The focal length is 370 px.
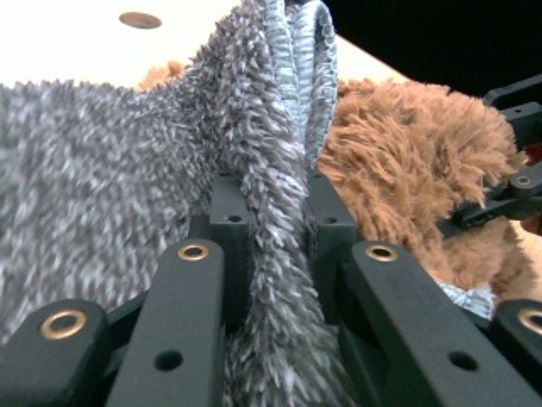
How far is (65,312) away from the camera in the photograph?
6.1 centimetres

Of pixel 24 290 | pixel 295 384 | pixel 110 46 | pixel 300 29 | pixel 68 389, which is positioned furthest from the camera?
pixel 110 46

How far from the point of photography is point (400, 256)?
0.255 feet

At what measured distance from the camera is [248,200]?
0.309ft

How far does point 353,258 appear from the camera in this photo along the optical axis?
7.7 centimetres

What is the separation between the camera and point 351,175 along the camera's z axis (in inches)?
6.76

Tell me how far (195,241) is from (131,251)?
0.141ft

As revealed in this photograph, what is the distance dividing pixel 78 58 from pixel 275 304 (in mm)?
342

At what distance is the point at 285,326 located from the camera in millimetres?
78

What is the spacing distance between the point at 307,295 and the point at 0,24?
40.9 cm

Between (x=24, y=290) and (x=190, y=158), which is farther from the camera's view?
(x=190, y=158)

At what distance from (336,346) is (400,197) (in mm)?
108

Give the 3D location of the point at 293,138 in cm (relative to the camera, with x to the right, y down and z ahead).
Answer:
(0.6, -1.8, 10.1)

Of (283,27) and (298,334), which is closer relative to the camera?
(298,334)

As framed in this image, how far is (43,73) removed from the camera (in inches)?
11.75

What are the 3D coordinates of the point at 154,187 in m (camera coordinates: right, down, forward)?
(-0.042, -0.006, 0.129)

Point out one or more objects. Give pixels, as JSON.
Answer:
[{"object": "bear", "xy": [412, 153]}]

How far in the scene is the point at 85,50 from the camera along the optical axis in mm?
338
